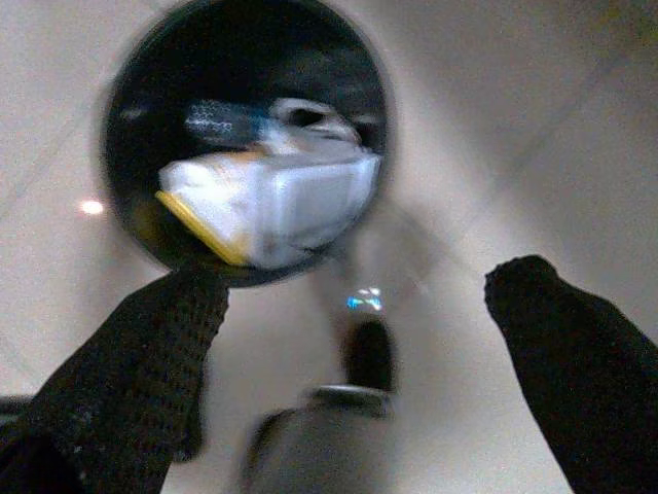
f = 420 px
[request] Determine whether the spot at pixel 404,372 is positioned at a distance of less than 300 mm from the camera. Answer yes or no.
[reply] no
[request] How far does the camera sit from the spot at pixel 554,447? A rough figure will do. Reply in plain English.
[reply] 79 mm from the camera.
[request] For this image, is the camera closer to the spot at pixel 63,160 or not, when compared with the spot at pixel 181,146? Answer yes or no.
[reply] no
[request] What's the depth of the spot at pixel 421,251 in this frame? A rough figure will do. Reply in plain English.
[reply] Its depth is about 556 mm.
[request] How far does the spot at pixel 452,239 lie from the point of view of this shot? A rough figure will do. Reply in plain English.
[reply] Roughly 552 mm from the viewpoint.
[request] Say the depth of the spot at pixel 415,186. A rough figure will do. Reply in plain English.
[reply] About 556 mm.
